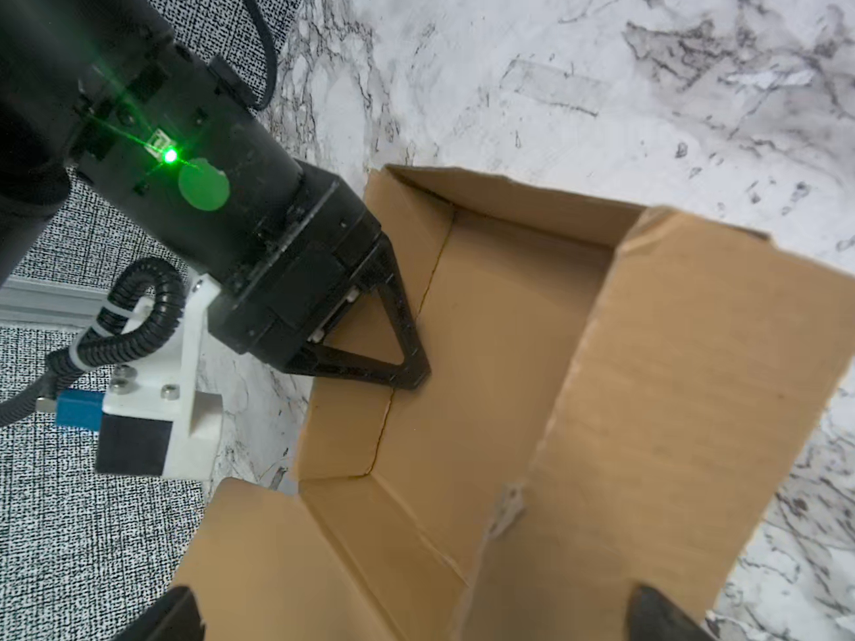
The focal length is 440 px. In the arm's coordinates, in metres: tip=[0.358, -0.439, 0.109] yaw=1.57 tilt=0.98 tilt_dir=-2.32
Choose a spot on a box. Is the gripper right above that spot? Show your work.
Box: pixel (641, 349)
Where the gripper would land: (600, 532)
Offset right in the picture: about 0.048 m
Offset up in the picture: about 0.048 m
Picture right, in the arm's axes = (cos(yaw), sin(yaw)) = (cos(1.57), sin(1.57)) = (0.001, 1.000)
Picture up, in the arm's axes = (-sin(yaw), cos(yaw)) = (-1.000, 0.001)
Move = offset right * picture right + offset up * picture up = 0.048 * (0.001, 1.000) + 0.048 * (-1.000, 0.001) = (-0.048, 0.048) m
New position = tip + move = (0.358, -0.439) + (-0.048, 0.048) = (0.310, -0.391) m
Length of the move = sqrt((-0.048)^2 + 0.048^2) = 0.068 m
Lined up (within 0.02 m)? 0.068 >= 0.02, so no
